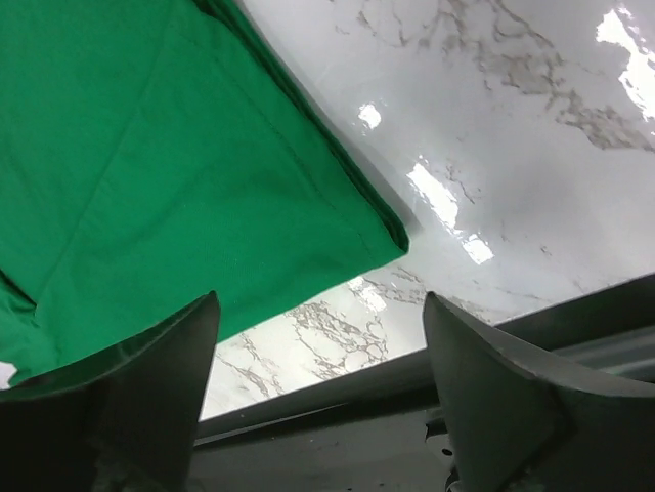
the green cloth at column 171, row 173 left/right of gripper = Left
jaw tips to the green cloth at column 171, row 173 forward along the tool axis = 9 centimeters
